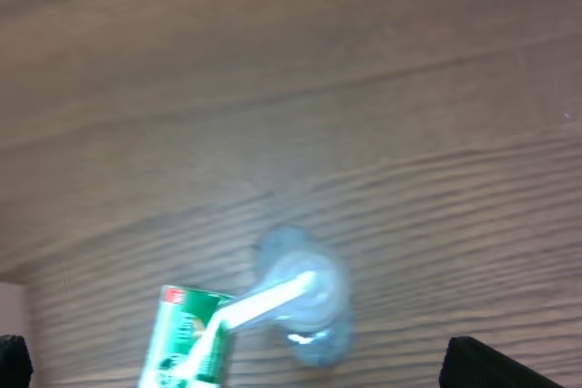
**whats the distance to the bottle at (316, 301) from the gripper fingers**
0.095 m

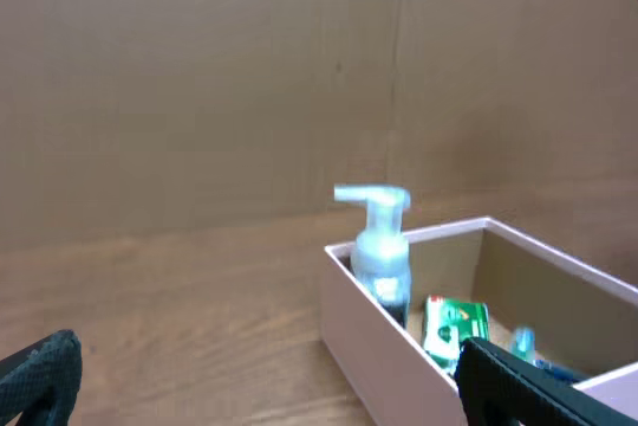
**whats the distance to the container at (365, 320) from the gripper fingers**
0.207 m

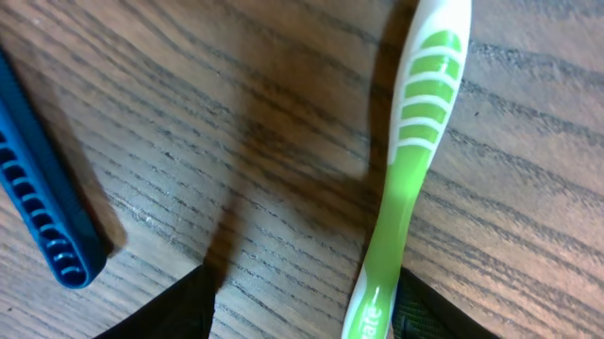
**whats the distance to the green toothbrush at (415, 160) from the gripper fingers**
0.050 m

